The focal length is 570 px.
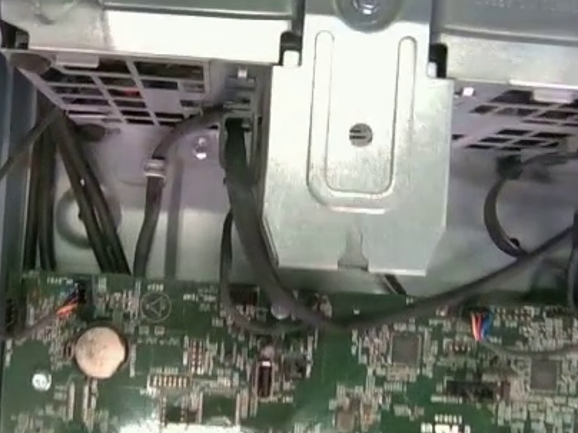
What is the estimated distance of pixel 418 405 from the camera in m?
0.236

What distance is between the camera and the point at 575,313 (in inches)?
9.60

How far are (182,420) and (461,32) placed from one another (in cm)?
17.1

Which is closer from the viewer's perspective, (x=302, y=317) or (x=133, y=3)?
(x=133, y=3)

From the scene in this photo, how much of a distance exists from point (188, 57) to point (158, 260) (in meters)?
0.111

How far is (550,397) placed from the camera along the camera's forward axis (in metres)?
0.243

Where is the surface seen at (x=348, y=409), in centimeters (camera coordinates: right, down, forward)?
(2.4, 7.9, 23.2)

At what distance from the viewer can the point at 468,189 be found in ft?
0.851

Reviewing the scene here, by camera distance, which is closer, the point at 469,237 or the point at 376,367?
the point at 376,367

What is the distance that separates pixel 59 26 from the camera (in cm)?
14.8

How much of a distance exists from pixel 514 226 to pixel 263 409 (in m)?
0.135

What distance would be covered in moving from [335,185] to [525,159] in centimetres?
14.5

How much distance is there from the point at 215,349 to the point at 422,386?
0.285 feet

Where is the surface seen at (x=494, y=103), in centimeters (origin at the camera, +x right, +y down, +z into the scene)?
(6.2, -3.4, 18.4)

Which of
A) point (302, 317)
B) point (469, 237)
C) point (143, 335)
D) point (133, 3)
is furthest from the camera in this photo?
point (469, 237)

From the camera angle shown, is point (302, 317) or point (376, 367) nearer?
point (302, 317)

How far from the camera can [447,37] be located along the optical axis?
162mm

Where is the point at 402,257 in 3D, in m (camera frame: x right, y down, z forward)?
(0.030, 0.011, 0.154)

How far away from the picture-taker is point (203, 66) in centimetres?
15.9

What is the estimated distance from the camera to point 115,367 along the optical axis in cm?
21.5

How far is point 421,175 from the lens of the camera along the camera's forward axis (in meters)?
0.156

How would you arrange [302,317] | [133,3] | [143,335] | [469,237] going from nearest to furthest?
[133,3] → [302,317] → [143,335] → [469,237]

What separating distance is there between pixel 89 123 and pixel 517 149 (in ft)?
0.584
